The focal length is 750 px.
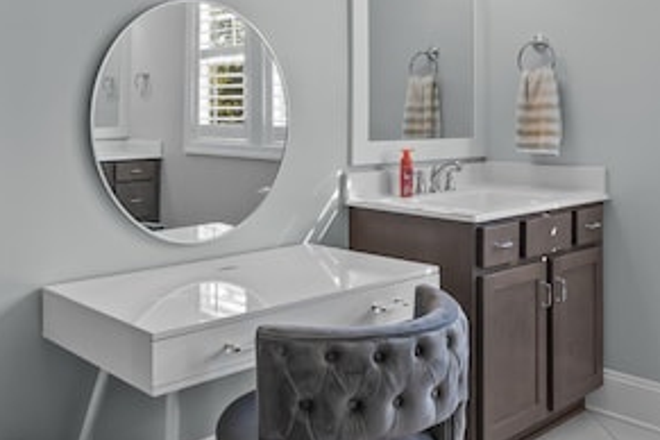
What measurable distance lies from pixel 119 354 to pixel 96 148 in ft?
2.12

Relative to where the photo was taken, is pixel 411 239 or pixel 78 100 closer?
pixel 78 100

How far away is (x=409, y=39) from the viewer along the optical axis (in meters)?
3.16

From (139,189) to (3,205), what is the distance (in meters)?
0.43

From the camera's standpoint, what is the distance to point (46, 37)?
6.50ft

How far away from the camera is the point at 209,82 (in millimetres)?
2389

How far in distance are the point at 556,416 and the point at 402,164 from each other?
3.76 feet

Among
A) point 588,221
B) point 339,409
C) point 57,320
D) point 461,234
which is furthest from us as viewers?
point 588,221

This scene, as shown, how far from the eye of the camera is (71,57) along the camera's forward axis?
2.05 meters

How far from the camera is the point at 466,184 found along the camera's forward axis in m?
3.49

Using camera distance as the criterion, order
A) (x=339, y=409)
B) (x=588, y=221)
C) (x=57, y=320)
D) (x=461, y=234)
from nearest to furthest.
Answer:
(x=339, y=409)
(x=57, y=320)
(x=461, y=234)
(x=588, y=221)

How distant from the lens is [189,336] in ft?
5.74

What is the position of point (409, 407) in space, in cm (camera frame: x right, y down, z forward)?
(15, 36, 155)

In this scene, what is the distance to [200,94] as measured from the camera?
7.81 feet

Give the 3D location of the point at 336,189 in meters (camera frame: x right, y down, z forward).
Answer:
(0.02, -0.12, 2.92)

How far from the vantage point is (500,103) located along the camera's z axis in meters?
3.56

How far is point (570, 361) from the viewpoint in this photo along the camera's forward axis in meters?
3.11

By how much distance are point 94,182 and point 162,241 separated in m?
0.31

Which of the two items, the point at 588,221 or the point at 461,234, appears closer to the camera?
the point at 461,234

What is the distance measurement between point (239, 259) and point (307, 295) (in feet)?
1.75

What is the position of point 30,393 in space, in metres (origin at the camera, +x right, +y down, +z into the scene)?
(-0.83, 0.48, 2.06)

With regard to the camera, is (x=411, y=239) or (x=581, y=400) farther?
(x=581, y=400)

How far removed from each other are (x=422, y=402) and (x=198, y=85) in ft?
4.16
